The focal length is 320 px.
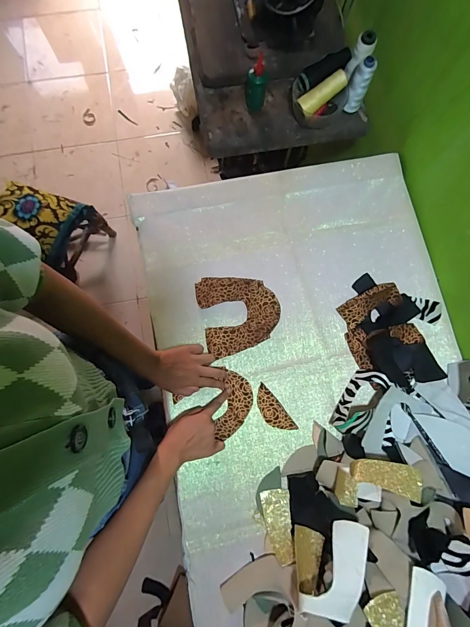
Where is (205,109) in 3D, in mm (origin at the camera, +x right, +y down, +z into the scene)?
(-69, -484, 754)

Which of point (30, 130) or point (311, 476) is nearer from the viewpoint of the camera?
point (311, 476)

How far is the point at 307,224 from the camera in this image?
693mm

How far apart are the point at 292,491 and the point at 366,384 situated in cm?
24.7

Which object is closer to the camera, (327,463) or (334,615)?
(334,615)

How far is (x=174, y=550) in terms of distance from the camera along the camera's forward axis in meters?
1.226

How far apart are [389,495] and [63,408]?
0.499m

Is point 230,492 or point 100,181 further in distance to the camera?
point 100,181

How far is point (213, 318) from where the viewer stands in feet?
2.130

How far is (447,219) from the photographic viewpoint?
628mm

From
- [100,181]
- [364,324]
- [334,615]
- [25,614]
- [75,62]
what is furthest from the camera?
[75,62]

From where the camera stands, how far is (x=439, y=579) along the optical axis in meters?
0.452

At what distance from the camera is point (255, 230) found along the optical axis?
68.7 cm

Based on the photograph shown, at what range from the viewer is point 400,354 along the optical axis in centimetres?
62.9

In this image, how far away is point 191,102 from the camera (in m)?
1.534

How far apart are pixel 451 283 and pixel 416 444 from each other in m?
0.322

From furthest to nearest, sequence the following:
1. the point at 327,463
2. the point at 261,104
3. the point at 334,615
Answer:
the point at 261,104 > the point at 327,463 > the point at 334,615

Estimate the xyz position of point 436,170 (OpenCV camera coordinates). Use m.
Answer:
(0.402, -0.285, 0.633)

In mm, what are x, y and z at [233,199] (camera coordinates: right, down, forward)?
(-4, -250, 697)

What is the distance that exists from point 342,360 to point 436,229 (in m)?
0.338

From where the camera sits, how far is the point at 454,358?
0.640 m

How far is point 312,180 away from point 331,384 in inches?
17.37

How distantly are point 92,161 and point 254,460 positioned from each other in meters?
1.549
